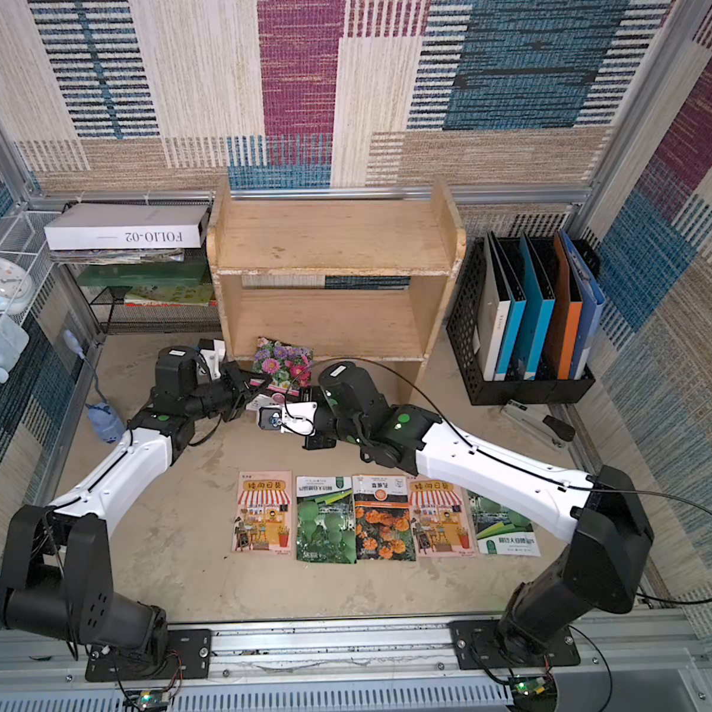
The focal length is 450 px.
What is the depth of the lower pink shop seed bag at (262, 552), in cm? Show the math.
Endpoints: (231, 551), (292, 553)
True size ≈ 11.6 cm
Size in the image = √((292 - 231)² + (553 - 551)²) = 61 px
Distance from the camera = focal length · true size / size in the image = 450 · 11.6 / 61 = 85.6 cm
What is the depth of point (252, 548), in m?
0.860
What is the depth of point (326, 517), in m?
0.891
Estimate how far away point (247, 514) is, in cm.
90.2
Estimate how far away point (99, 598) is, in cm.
45.8
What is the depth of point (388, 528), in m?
0.879
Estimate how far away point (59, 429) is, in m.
1.090
